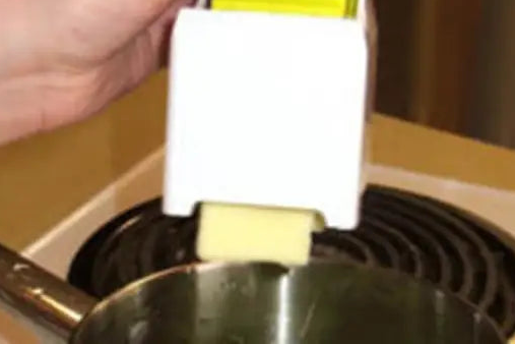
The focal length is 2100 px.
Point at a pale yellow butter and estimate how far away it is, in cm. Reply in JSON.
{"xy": [255, 234], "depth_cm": 66.9}
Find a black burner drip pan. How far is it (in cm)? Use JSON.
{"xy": [374, 243], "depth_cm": 86.0}
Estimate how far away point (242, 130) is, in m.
0.656
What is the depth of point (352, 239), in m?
0.863
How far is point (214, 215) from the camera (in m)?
0.670
